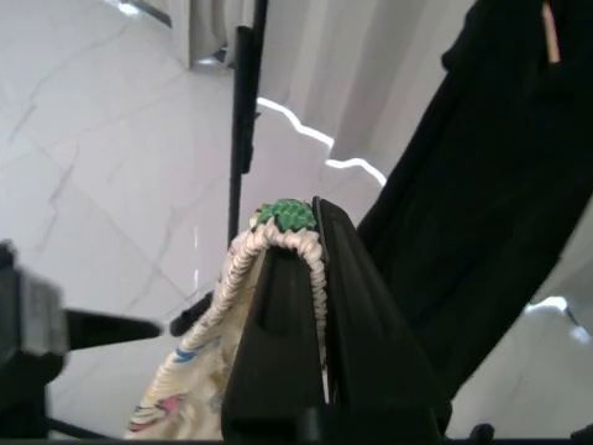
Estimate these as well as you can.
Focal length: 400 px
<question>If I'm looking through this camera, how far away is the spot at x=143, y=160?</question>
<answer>about 1.41 m</answer>
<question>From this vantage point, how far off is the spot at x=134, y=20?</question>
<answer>about 1.98 m</answer>
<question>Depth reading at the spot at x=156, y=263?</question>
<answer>about 1.15 m</answer>
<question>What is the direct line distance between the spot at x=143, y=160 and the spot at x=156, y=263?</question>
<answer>about 0.45 m</answer>
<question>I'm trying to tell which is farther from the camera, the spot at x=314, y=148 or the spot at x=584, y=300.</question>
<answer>the spot at x=314, y=148</answer>
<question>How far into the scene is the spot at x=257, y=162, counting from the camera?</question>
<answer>about 1.50 m</answer>
